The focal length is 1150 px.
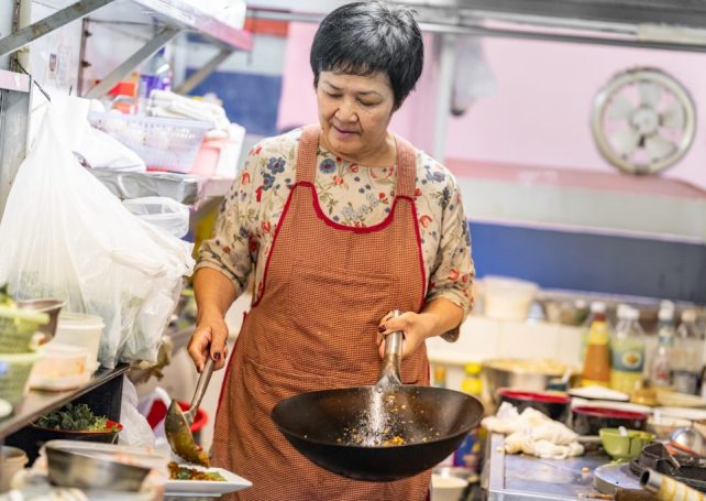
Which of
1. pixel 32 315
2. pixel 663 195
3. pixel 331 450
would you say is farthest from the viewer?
pixel 663 195

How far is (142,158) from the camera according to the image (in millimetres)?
3275

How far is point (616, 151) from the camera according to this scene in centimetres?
669

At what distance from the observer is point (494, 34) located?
469 centimetres

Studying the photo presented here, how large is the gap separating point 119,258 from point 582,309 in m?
3.59

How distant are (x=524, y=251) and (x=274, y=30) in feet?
6.78

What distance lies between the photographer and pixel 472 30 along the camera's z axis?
4.71m

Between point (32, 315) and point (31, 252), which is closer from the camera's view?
point (32, 315)

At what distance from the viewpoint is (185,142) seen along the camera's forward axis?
10.9 ft

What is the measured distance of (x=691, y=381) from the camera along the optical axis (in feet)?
17.3

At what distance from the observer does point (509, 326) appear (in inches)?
218

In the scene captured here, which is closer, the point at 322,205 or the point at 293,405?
the point at 293,405

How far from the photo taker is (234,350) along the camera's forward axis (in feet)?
10.4

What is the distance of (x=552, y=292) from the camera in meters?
6.27

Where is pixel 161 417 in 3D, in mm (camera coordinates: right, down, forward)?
(-687, 598, 4113)

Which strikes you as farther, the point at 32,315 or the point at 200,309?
the point at 200,309

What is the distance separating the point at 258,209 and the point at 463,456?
102 inches

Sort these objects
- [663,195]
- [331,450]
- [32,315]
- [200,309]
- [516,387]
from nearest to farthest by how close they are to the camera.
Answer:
[32,315]
[331,450]
[200,309]
[516,387]
[663,195]

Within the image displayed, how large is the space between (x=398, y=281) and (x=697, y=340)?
2934 millimetres

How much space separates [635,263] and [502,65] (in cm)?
167

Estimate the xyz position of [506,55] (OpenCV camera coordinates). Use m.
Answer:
(1.01, -1.29, 7.59)

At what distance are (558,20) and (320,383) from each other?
7.61 feet

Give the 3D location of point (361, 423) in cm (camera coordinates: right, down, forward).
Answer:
(2, 41, 274)
